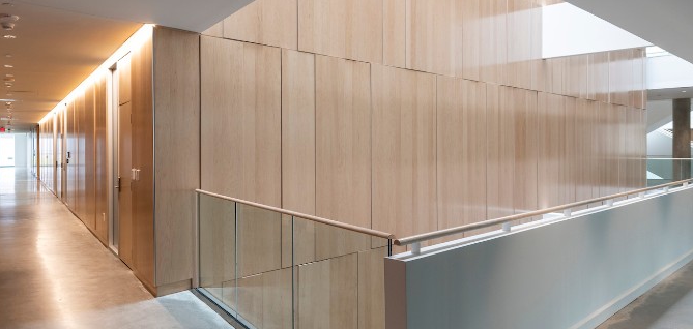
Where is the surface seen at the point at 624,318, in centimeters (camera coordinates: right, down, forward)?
(240, 138, 523)

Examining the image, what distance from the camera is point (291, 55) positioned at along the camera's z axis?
6.52m

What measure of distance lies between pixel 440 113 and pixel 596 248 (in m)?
4.78

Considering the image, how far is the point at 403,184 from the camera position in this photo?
27.5ft

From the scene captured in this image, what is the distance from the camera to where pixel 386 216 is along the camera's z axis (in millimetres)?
8014

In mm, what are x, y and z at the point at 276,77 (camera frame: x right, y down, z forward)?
(-911, -1079, 6319)

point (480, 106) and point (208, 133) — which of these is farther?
point (480, 106)

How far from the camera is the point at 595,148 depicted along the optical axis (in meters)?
15.7

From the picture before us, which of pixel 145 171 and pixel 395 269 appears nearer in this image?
pixel 395 269

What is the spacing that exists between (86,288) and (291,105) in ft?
10.8

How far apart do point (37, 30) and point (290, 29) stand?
297 centimetres

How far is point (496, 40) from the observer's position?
11407 mm

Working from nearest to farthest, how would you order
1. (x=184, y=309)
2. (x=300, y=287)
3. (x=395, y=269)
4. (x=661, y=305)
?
(x=395, y=269)
(x=300, y=287)
(x=184, y=309)
(x=661, y=305)

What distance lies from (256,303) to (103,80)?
544 centimetres

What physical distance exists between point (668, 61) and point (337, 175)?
13798 mm

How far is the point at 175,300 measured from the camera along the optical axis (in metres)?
5.11

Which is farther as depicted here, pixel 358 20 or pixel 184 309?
pixel 358 20

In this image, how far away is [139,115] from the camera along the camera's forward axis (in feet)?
18.5

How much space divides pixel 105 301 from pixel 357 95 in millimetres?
4350

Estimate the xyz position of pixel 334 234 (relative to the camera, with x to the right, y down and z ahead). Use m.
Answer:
(-0.11, 0.45, 3.35)

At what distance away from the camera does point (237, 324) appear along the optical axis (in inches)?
174

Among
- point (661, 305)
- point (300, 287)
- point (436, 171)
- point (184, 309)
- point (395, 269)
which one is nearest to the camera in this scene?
point (395, 269)

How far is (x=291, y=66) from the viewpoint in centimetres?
652
